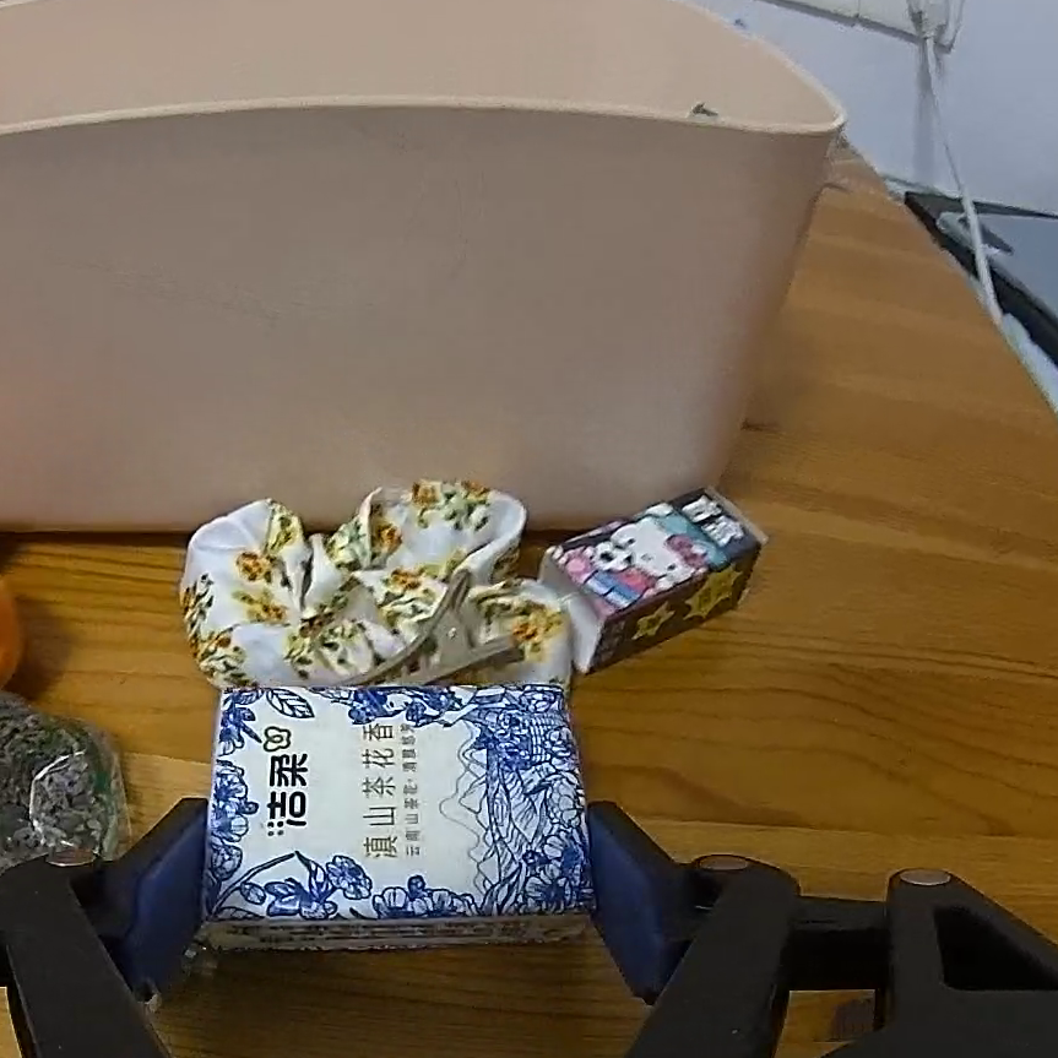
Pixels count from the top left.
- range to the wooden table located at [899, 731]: 19.8 cm
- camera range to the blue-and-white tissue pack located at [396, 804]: 13.3 cm
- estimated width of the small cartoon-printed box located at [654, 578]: 3.0 cm
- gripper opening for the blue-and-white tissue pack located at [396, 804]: 5.7 cm
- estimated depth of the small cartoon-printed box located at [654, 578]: 19.9 cm
